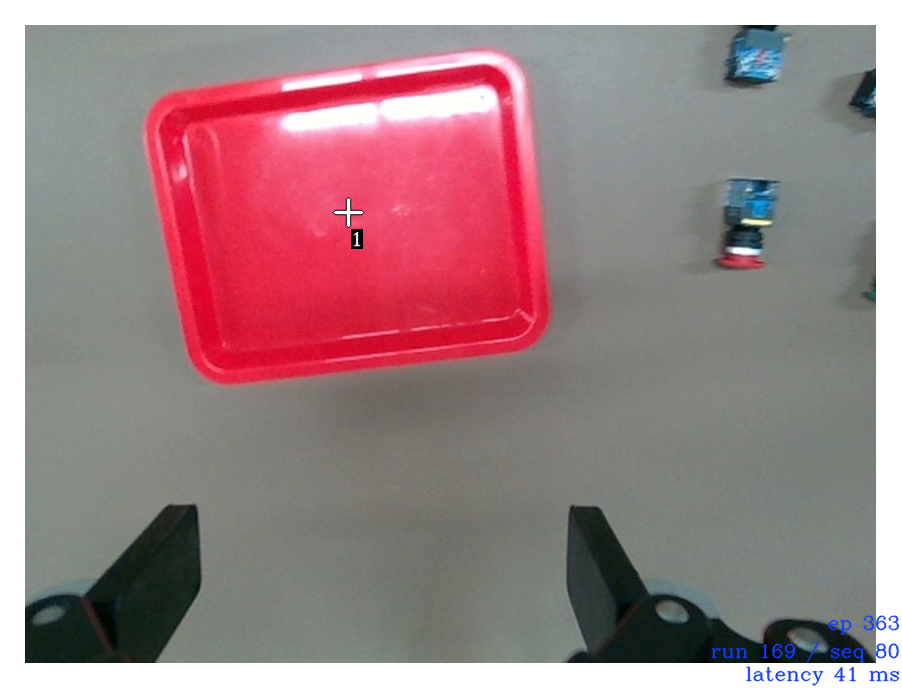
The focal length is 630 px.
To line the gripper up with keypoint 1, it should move 60 mm left and 90 mm up.
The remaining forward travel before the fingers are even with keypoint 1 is 411 mm.
